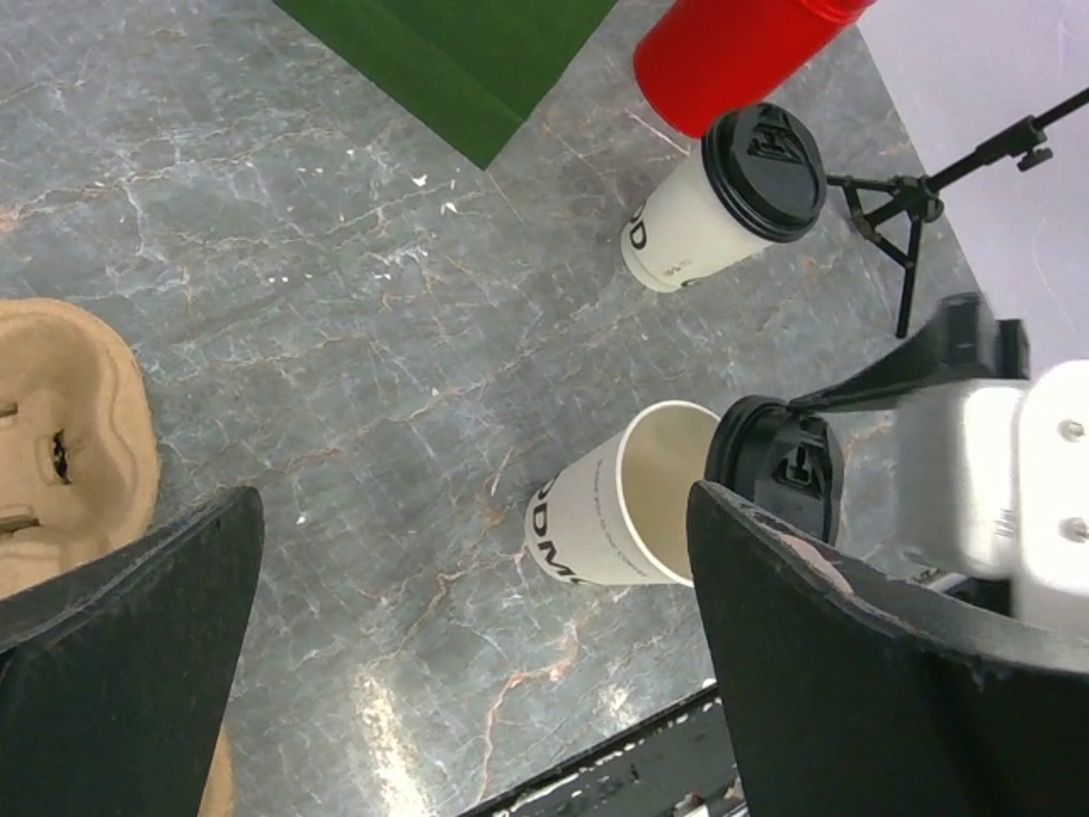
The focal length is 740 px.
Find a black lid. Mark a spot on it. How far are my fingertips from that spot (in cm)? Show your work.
Where the fingertips would meet: at (471, 502), depth ≈ 14.9 cm
Black lid: at (758, 145), depth ≈ 43.7 cm
Ahead = object depth - fingertip depth = 43.7 - 14.9 = 28.8 cm
Right of the fingertips ≈ 16.7 cm
Down from the fingertips ≈ -17.7 cm
Straight-line distance = √(ahead² + right² + down²) = √(28.8² + 16.7² + (-17.7)²) = 37.7 cm
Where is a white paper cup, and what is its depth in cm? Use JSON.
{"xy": [606, 511], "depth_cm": 33.4}
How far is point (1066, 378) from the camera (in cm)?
14.6
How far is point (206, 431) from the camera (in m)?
0.36
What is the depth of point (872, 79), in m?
0.78
